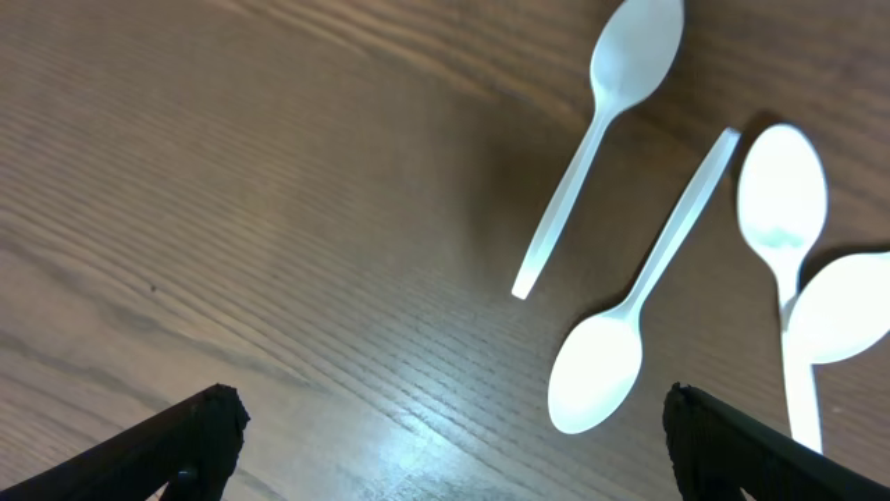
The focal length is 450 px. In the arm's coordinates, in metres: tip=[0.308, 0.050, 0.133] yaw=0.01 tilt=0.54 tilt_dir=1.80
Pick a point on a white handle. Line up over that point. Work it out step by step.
White handle: pixel (690, 206)
Spot straight below the gripper: (481, 337)
Gap right in the image ≈ 0.104 m
Gap up in the image ≈ 0.067 m
Image right, in the arm's axes = (cos(yaw), sin(yaw)) = (cos(0.01), sin(0.01)) = (1.000, 0.010)
Image up, in the arm's axes = (-sin(yaw), cos(yaw)) = (-0.010, 1.000)
Move = gap right × image right + gap up × image up = 0.104 × (1.000, 0.010) + 0.067 × (-0.010, 1.000) = (0.103, 0.068) m
Goal = tip + move = (0.308, 0.050) + (0.103, 0.068) = (0.411, 0.118) m
Length of the move = √(0.103² + 0.068²) = 0.123 m
Lined up to begin with (within 0.02 m)? 0.123 ≥ 0.02, so no
